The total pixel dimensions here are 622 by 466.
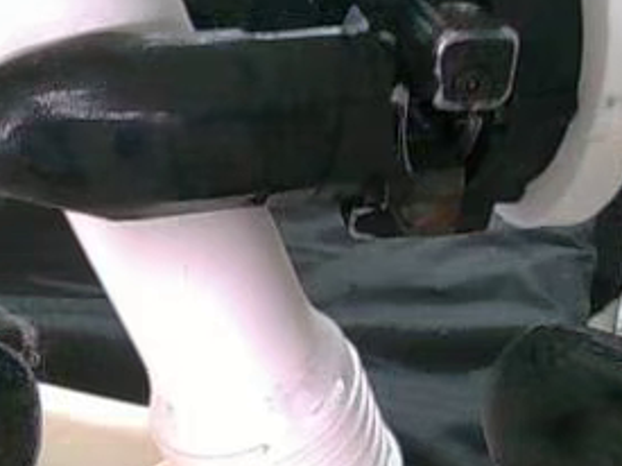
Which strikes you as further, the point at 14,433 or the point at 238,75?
the point at 238,75

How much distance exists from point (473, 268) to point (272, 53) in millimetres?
213

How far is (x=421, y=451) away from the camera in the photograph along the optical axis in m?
0.255

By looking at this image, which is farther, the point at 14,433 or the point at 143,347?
the point at 143,347

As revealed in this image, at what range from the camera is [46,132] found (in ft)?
0.430

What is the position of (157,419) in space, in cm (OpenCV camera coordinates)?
(-3.6, 4.3, 20.9)

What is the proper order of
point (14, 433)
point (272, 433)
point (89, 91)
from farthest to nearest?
point (272, 433)
point (89, 91)
point (14, 433)

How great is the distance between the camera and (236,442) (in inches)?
7.76

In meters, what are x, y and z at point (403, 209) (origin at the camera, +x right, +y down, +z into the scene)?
(0.016, -0.004, 0.166)

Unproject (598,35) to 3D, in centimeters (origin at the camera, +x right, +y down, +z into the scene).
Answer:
(4.3, -2.9, 15.1)

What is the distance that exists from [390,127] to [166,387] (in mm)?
85

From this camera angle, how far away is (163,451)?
0.693ft

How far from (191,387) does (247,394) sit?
0.012m

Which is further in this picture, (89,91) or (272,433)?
(272,433)

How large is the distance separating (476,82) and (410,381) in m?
0.163

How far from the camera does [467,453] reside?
0.253 m

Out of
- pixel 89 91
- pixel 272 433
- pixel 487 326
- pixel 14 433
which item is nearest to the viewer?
pixel 14 433

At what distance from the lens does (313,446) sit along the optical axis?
197mm

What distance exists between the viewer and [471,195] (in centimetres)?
16.7

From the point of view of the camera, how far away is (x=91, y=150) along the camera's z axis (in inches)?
5.20

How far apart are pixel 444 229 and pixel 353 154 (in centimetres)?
3.6

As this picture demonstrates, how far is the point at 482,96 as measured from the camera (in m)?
0.145

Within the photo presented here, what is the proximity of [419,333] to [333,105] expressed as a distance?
176 millimetres
